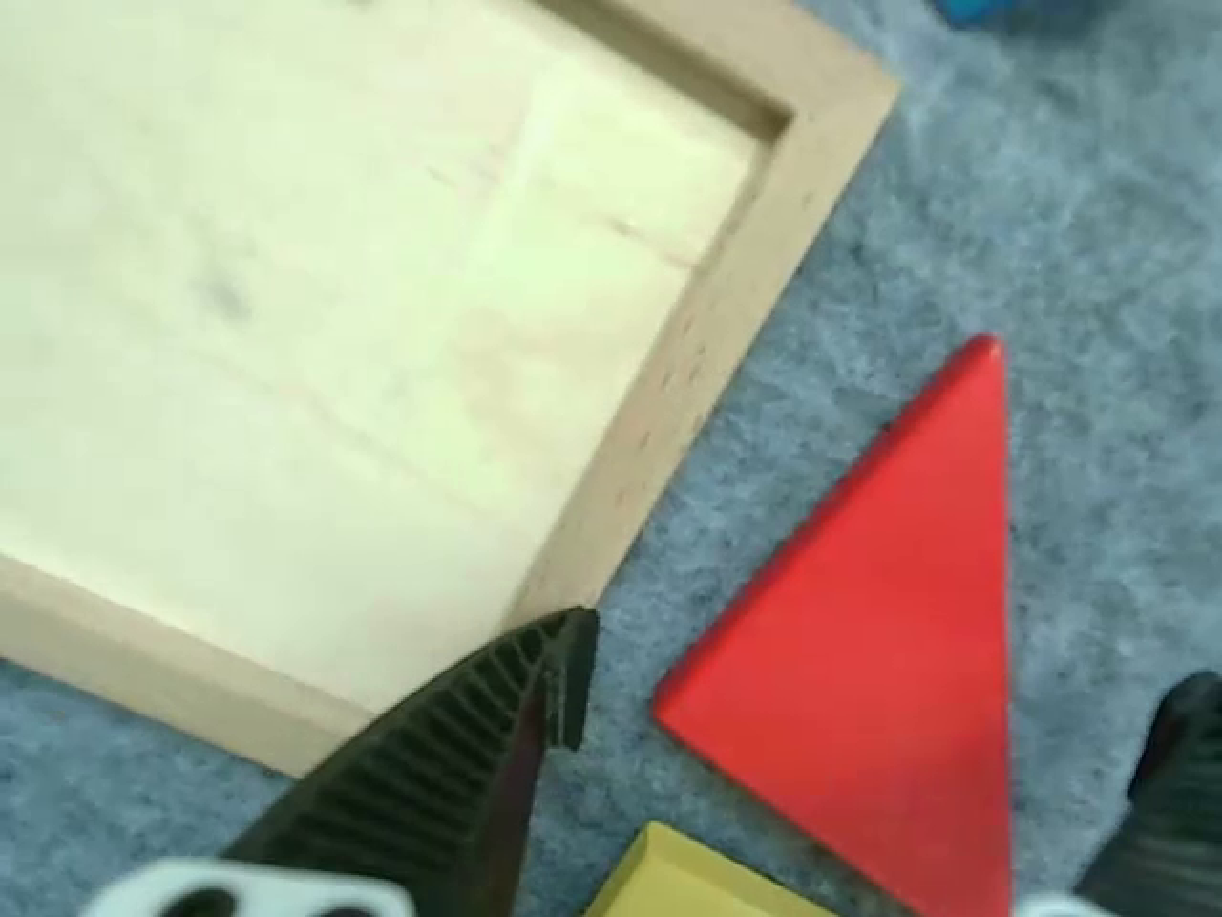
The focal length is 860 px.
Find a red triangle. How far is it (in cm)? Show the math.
Position in the image: (842, 692)
Edges: (712, 629), (1004, 627)
Apparent size = sqrt((1004 - 712)**2 + (629 - 627)**2) = 292 px
Physical size ~ 3.8 cm
Distance = focal length * physical size / apparent size = 860 * 3.8 / 292 = 11.2 cm
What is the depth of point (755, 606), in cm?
11.2
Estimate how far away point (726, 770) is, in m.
0.12
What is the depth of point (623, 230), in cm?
10.1
